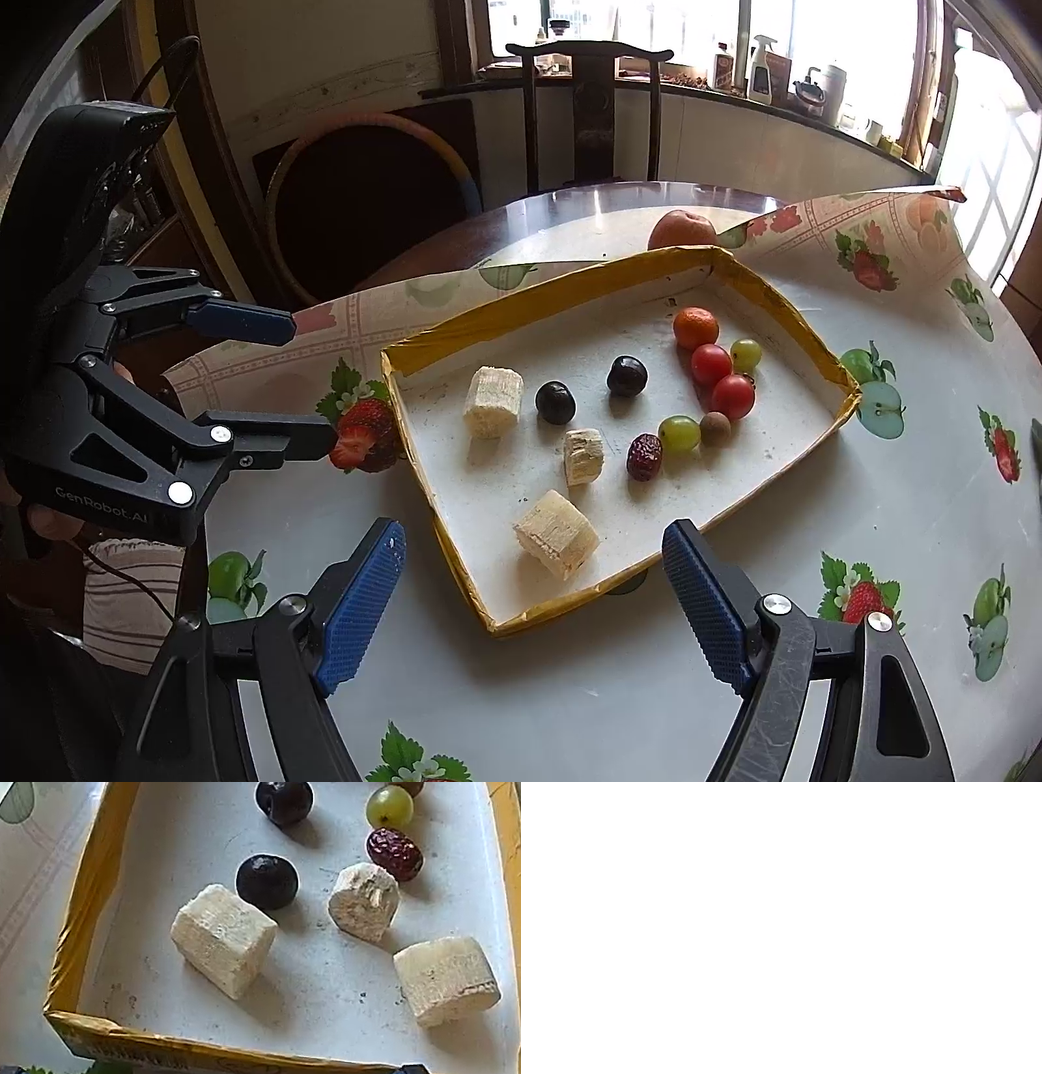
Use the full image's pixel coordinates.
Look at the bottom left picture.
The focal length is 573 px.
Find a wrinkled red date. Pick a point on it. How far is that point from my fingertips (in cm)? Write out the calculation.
Where the fingertips would meet: at (208, 1072), depth ≈ 13.1 cm
Wrinkled red date: at (394, 855), depth ≈ 25.7 cm
Ahead = object depth − fingertip depth = 25.7 − 13.1 = 12.6 cm
Right of the fingertips ≈ 8.7 cm
Down from the fingertips ≈ -6.7 cm
Straight-line distance = √(ahead² + right² + down²) = √(12.6² + 8.7² + (-6.7)²) = 16.7 cm
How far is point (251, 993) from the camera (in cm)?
23.8
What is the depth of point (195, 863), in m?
0.273
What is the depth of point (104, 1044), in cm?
19.6
